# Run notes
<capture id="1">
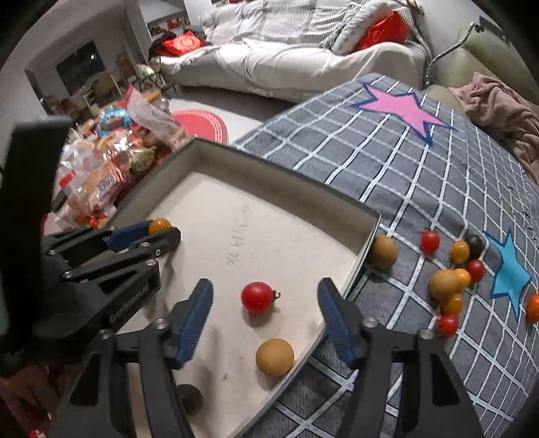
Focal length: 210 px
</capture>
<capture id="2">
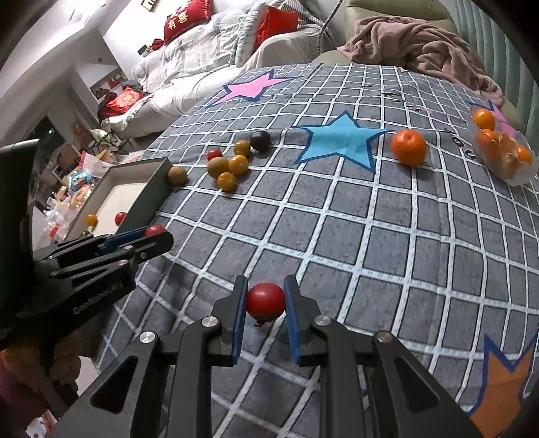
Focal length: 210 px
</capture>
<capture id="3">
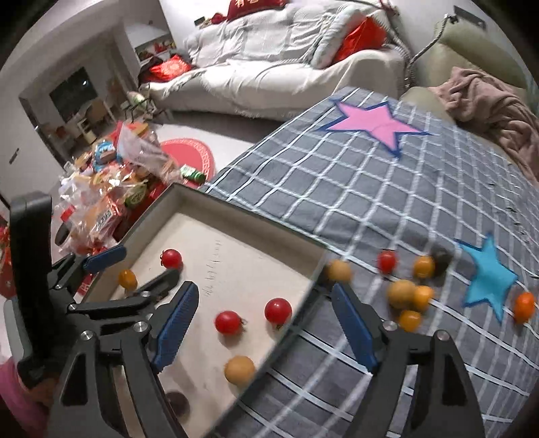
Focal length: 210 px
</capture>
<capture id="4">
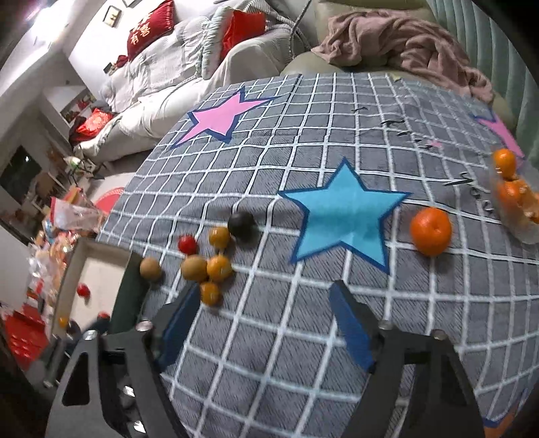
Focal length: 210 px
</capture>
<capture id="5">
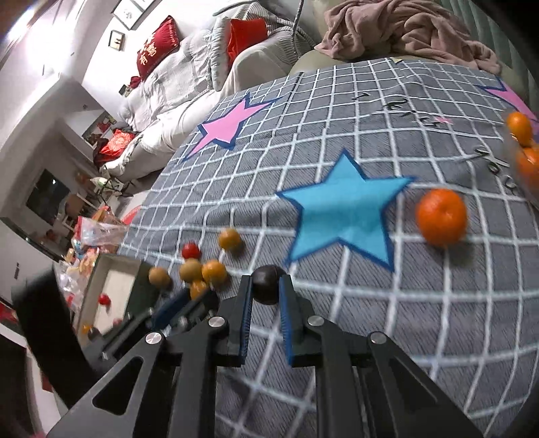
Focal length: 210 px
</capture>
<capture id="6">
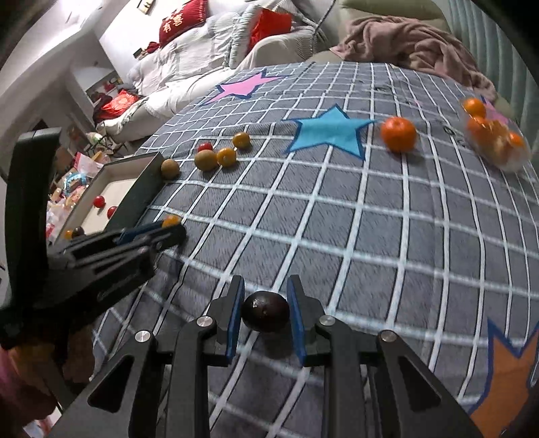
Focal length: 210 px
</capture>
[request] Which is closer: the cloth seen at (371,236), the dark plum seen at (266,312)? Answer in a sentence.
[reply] In this photo, of the cloth seen at (371,236) and the dark plum seen at (266,312), the one closer to the camera is the dark plum.
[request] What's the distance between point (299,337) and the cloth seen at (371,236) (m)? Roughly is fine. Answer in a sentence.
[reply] As the crow flies, point (299,337) to the cloth seen at (371,236) is 0.10 m.
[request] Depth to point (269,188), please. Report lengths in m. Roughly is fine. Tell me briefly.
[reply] The scene depth at point (269,188) is 0.19 m.
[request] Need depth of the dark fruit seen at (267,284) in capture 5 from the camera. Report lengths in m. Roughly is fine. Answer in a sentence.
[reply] The scene depth at the dark fruit seen at (267,284) in capture 5 is 0.13 m.
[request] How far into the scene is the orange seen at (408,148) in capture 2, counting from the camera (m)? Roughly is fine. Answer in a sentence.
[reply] The distance from the camera to the orange seen at (408,148) in capture 2 is 0.15 m.
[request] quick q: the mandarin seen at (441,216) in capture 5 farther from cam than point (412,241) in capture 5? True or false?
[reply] false
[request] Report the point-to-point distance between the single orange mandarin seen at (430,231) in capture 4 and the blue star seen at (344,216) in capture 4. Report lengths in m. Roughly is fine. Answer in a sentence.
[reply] The estimated distance from the blue star seen at (344,216) in capture 4 to the single orange mandarin seen at (430,231) in capture 4 is 0.08 m.
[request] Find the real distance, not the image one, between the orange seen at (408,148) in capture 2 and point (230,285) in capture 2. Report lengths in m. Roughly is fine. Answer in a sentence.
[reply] Point (230,285) in capture 2 lies at a distance from the orange seen at (408,148) in capture 2 of about 0.20 m.
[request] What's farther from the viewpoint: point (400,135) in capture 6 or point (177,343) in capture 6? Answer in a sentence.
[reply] In terms of distance to the camera, between point (400,135) in capture 6 and point (177,343) in capture 6 the larger belongs to point (400,135) in capture 6.
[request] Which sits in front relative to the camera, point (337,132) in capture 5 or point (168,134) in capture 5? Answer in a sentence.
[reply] Between point (337,132) in capture 5 and point (168,134) in capture 5, the one more in the foreground is point (337,132) in capture 5.
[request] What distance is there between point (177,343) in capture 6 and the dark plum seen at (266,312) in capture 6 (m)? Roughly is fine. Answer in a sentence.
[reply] From point (177,343) in capture 6 to the dark plum seen at (266,312) in capture 6 it is 0.05 m.
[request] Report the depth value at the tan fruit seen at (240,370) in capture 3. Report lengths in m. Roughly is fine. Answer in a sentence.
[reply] The tan fruit seen at (240,370) in capture 3 sits 0.13 m from the camera.
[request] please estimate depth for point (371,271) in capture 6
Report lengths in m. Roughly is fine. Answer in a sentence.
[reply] Measured from the camera, point (371,271) in capture 6 is 0.12 m away.
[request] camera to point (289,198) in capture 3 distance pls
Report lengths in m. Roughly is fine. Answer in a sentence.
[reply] The distance from the camera to point (289,198) in capture 3 comes out to 0.24 m.
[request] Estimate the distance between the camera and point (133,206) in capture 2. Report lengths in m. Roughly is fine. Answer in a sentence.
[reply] Along the camera's viewing axis, point (133,206) in capture 2 is 0.21 m out.
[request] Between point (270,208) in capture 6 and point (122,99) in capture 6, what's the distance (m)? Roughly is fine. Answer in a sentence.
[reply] The straight-line distance between point (270,208) in capture 6 and point (122,99) in capture 6 is 2.88 m.
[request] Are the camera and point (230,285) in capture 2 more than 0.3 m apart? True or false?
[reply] false
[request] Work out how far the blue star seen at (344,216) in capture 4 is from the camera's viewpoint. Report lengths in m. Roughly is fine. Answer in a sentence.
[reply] Judging by eye, the blue star seen at (344,216) in capture 4 is 0.17 m from the camera.
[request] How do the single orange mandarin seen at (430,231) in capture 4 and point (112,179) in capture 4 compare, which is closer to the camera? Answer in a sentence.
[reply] The single orange mandarin seen at (430,231) in capture 4 and point (112,179) in capture 4 differ in depth, and the closer of them is the single orange mandarin seen at (430,231) in capture 4.
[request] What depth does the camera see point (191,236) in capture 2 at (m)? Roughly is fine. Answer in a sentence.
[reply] The z-distance from the camera to point (191,236) in capture 2 is 0.20 m.
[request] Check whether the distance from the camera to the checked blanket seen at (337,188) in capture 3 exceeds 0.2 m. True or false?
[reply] true
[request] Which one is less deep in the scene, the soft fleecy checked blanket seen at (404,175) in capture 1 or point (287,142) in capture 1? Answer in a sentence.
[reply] Between the soft fleecy checked blanket seen at (404,175) in capture 1 and point (287,142) in capture 1, the one more in the foreground is the soft fleecy checked blanket seen at (404,175) in capture 1.
